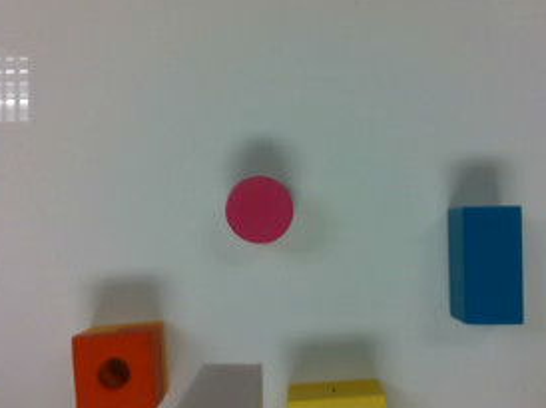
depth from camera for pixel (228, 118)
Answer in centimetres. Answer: approximately 33.6 centimetres
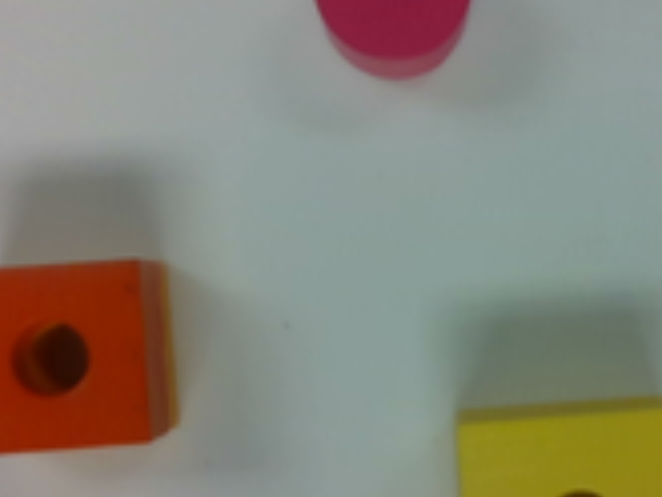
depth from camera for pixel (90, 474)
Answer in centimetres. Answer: approximately 29.6 centimetres
